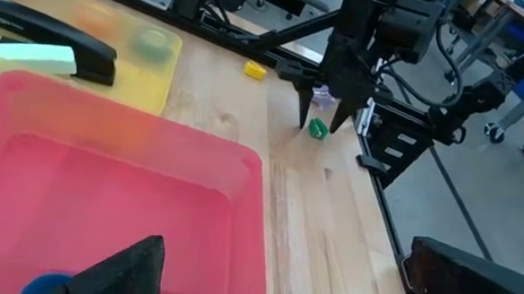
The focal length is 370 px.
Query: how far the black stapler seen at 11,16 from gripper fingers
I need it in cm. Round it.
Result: 45
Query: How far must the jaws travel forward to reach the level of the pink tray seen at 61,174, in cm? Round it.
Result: 24
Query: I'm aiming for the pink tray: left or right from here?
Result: left
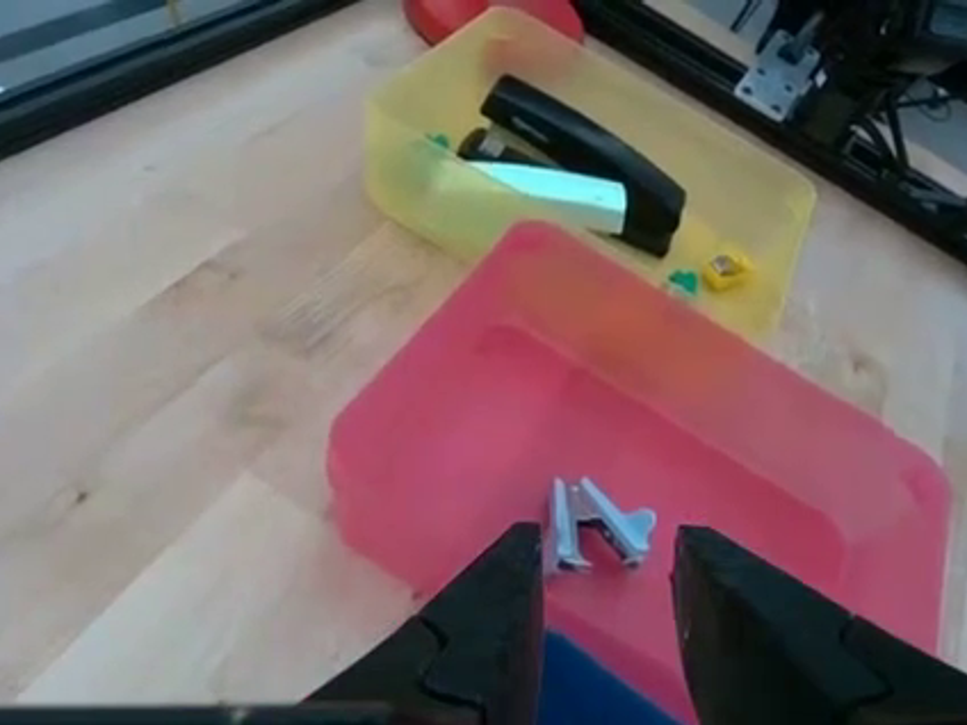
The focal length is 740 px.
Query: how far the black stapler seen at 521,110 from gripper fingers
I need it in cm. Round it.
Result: 41
